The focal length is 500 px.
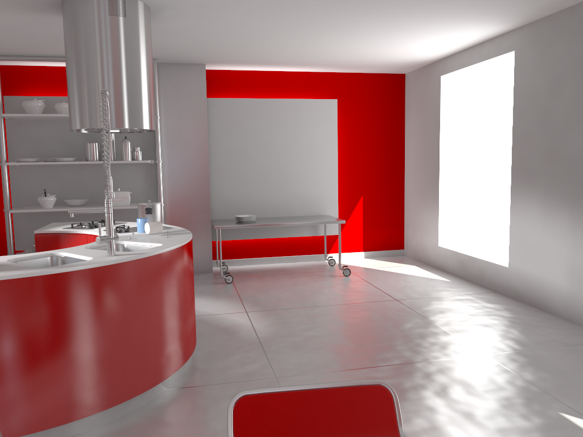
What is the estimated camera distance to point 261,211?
6570mm

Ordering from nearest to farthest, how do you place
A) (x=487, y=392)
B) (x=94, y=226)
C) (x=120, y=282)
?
(x=120, y=282)
(x=487, y=392)
(x=94, y=226)

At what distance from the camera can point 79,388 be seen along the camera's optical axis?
255 cm

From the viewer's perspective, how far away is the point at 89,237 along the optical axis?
152 inches

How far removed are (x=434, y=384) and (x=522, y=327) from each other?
1455 mm

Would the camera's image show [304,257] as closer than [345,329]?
No

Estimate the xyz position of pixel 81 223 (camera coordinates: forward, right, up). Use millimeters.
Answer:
(4108, -1707, -39)

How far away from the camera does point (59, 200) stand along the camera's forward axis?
19.8ft

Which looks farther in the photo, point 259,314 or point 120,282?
point 259,314

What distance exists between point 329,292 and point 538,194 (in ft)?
7.33

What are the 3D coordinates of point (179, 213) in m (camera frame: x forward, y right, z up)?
(6.28, -1.39, 0.07)

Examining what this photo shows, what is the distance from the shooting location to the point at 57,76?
616 centimetres

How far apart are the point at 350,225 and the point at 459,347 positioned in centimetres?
358

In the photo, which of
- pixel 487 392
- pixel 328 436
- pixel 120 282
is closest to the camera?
pixel 328 436

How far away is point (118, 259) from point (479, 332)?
286 centimetres

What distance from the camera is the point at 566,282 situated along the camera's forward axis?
4271 mm

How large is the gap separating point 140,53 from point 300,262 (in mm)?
3912

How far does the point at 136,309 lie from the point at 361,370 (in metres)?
1.51

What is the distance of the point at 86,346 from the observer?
101 inches

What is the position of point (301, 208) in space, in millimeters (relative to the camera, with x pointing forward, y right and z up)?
(6681, 132, 132)

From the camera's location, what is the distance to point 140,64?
12.5 feet

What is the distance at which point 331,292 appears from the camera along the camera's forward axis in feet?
17.6

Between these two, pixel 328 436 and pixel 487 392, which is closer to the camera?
pixel 328 436
